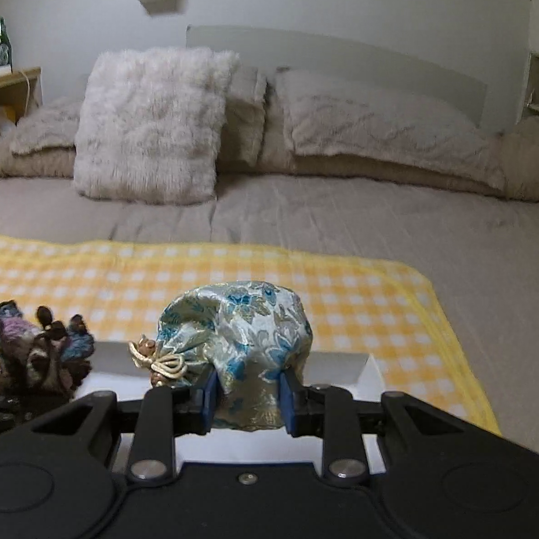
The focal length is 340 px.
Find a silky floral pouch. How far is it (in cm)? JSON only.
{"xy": [252, 330], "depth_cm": 13.1}
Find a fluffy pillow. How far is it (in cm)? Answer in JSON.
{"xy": [153, 108], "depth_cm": 61.1}
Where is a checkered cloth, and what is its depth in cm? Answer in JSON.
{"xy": [378, 307], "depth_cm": 45.3}
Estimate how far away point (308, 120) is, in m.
0.773
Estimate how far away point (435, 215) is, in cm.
71.2
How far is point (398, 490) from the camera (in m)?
0.047
